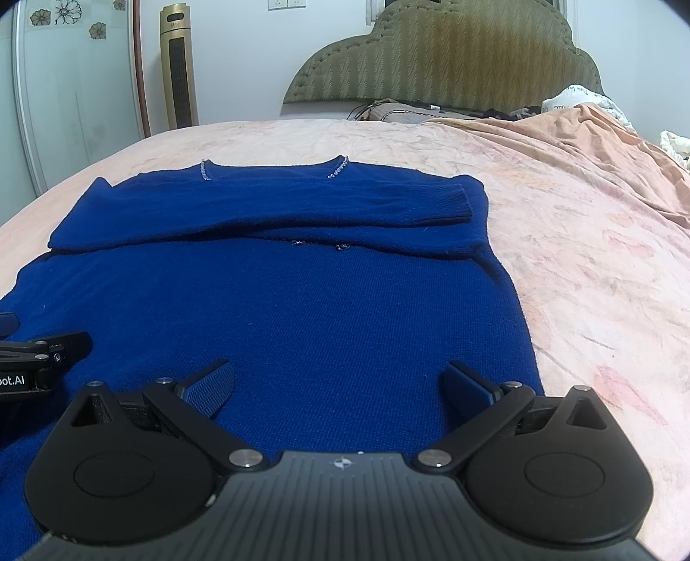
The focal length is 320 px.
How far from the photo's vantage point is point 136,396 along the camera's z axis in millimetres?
79

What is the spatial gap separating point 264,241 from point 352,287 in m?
0.083

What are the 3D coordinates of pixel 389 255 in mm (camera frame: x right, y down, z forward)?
(32, -22, 218)

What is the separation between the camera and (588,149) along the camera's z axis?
1.673 feet

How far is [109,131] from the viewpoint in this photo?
998 mm

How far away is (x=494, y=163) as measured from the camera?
423 millimetres

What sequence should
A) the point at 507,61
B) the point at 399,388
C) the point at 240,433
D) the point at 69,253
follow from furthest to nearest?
the point at 507,61
the point at 69,253
the point at 399,388
the point at 240,433

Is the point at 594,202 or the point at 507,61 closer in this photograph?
the point at 594,202

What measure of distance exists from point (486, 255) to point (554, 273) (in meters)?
0.061

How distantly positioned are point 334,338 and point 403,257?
0.286 ft

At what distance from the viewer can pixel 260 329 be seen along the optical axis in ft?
0.527

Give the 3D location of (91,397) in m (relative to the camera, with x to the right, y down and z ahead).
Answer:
(-0.073, 0.032, 0.068)

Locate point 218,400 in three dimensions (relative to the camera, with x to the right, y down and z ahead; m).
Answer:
(-0.048, 0.044, 0.113)

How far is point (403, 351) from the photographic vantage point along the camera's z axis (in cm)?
15.1

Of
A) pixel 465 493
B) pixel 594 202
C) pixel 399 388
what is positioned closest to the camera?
pixel 465 493

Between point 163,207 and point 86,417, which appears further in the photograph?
point 163,207

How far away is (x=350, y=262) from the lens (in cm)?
20.9

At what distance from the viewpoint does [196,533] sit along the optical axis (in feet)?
0.114

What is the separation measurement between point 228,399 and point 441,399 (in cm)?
9.2

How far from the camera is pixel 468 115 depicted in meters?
1.230

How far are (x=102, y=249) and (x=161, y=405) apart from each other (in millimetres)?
236

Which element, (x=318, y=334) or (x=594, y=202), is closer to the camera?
(x=318, y=334)

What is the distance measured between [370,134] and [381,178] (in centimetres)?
27.2
